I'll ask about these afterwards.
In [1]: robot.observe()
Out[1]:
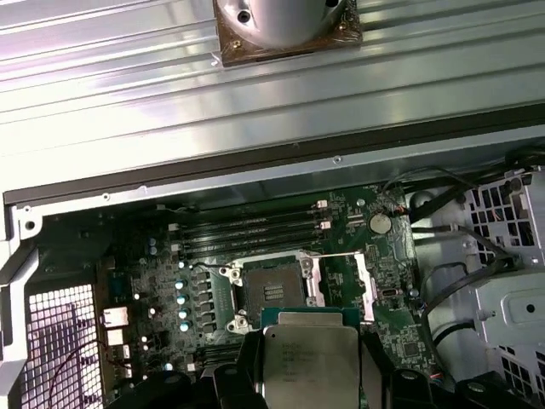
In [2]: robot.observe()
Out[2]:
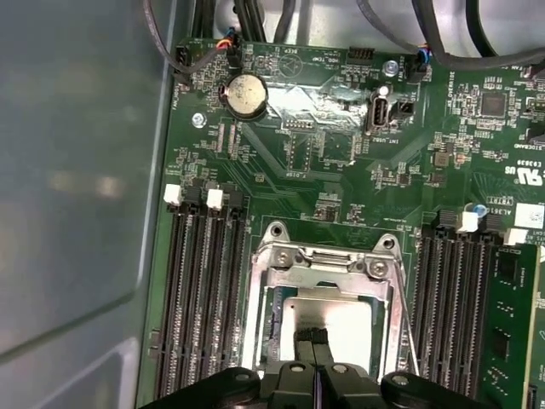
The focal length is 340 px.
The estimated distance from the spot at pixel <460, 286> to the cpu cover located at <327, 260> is 65 mm.
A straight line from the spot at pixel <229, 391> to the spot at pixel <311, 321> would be 74 mm long.
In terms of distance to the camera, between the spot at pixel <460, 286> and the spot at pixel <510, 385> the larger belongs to the spot at pixel <460, 286>.
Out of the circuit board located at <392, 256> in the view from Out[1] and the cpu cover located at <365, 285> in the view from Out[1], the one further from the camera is the circuit board.
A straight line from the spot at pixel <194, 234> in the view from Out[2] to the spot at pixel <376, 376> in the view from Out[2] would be 113 mm long.
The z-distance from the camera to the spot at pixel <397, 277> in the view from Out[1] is 328 mm.
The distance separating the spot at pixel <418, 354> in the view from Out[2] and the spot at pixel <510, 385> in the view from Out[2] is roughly 37 mm.
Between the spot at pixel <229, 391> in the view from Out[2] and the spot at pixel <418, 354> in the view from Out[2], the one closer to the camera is the spot at pixel <229, 391> in the view from Out[2].
